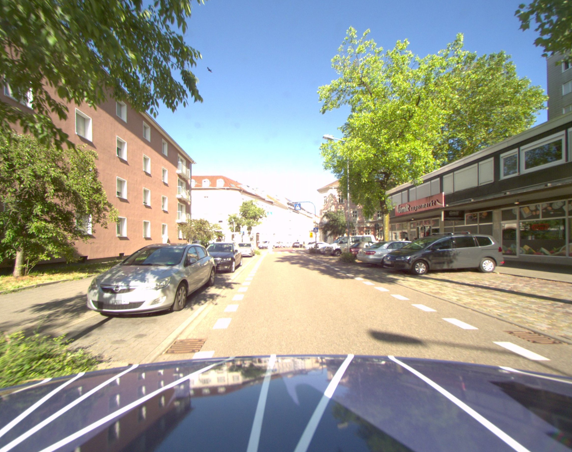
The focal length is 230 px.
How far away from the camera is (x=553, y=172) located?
1233cm

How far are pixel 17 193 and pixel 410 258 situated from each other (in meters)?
13.8

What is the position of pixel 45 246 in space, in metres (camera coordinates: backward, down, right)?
(-7.72, 0.73, -8.63)

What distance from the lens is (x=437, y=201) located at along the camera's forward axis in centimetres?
1723

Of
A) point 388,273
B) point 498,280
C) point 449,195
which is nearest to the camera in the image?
point 498,280

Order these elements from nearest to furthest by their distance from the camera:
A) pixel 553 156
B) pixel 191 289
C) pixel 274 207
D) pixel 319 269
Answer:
pixel 191 289, pixel 319 269, pixel 553 156, pixel 274 207

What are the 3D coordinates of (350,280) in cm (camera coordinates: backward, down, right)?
(-946, 227, 262)

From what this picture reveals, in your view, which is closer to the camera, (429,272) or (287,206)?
(429,272)

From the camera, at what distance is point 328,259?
782 inches

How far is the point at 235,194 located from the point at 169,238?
24.1 m

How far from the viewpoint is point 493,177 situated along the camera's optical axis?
51.0ft

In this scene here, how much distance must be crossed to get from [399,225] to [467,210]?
385 inches

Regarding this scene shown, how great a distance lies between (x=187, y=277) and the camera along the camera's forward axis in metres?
5.38

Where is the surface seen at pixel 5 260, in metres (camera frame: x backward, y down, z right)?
(-7.36, 1.21, -9.76)

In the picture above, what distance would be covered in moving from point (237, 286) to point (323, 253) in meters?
17.8

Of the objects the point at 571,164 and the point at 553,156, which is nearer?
the point at 571,164

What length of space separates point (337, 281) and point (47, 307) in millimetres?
8953

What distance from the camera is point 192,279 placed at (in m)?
5.64

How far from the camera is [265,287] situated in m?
8.02

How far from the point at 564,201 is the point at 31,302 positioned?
21.1 metres

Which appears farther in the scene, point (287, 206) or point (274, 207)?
point (287, 206)

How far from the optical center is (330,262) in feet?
57.0

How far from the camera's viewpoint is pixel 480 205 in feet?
47.6
